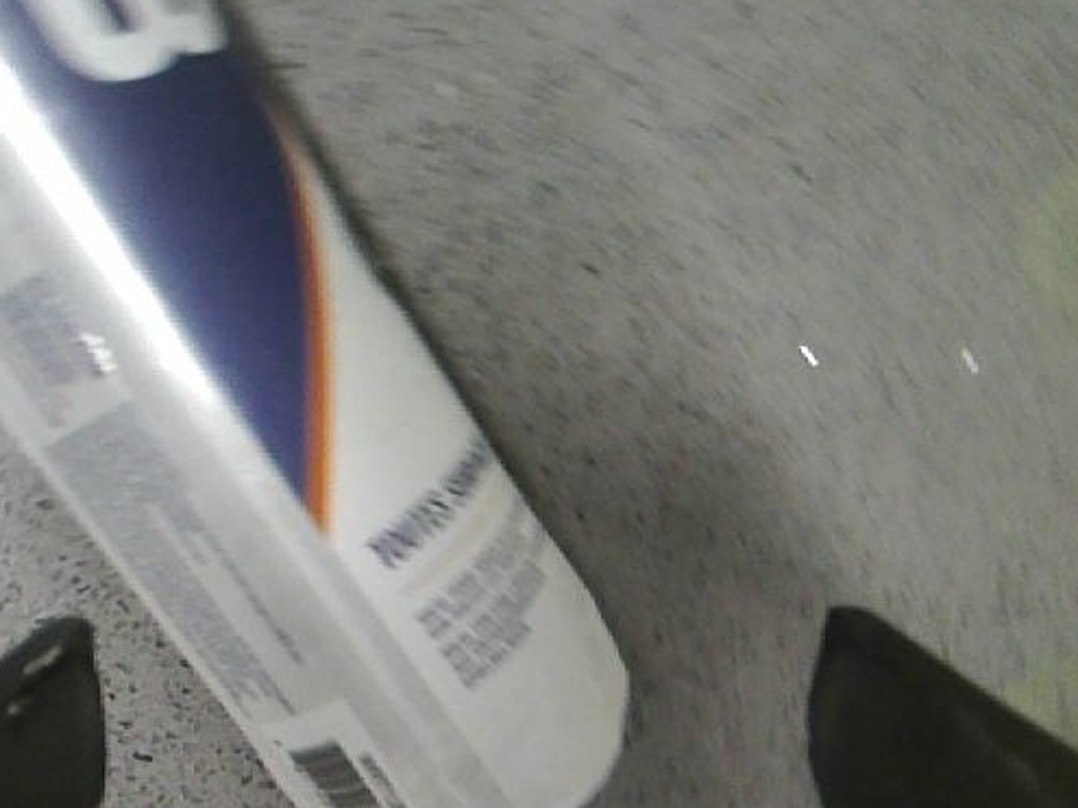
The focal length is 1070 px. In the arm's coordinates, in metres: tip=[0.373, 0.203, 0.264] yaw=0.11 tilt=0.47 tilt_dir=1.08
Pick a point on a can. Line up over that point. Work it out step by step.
Can: pixel (22, 105)
Where the gripper would land: (366, 594)
Offset right in the picture ≈ -0.054 m
Offset up in the picture ≈ 0.080 m
Picture right, in the arm's axes = (cos(yaw), sin(yaw)) = (cos(0.11), sin(0.11)) = (0.994, 0.110)
Picture up, in the arm's axes = (-sin(yaw), cos(yaw)) = (-0.110, 0.994)
Move = offset right × picture right + offset up × picture up = -0.054 × (0.994, 0.110) + 0.080 × (-0.110, 0.994) = (-0.062, 0.074) m
Target = tip + move = (0.373, 0.203) + (-0.062, 0.074) = (0.311, 0.277) m
Length of the move = √((-0.062)² + 0.074²) = 0.097 m
Lined up already (within 0.02 m)? 0.097 ≥ 0.02, so no
